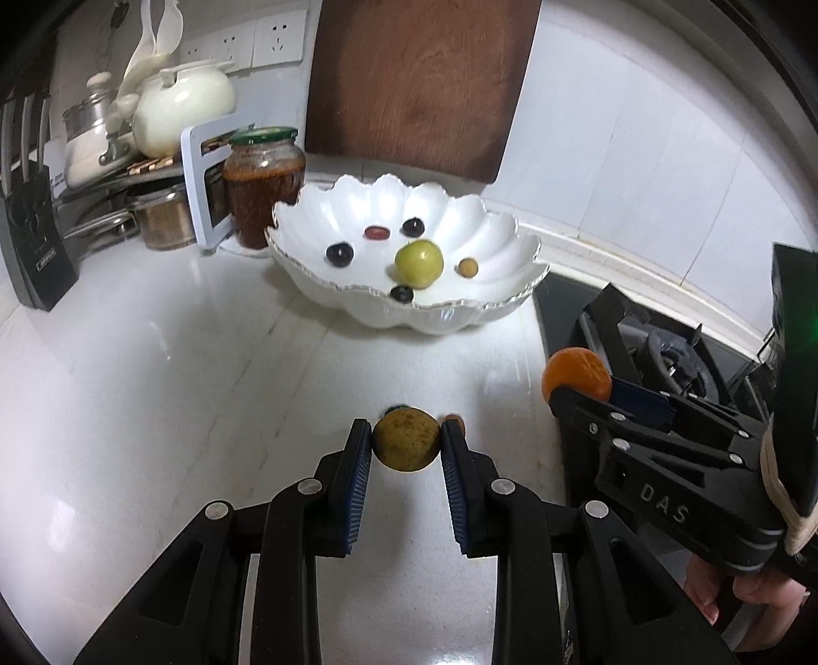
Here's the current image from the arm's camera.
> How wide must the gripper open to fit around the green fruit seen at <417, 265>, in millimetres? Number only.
46
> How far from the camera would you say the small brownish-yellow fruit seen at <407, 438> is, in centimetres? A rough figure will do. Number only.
11
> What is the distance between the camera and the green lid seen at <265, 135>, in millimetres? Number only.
256
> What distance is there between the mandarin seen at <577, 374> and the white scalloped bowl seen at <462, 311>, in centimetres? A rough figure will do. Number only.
9
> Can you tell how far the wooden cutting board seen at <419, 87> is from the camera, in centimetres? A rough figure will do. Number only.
29
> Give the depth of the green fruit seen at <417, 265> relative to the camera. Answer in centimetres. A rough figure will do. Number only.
29
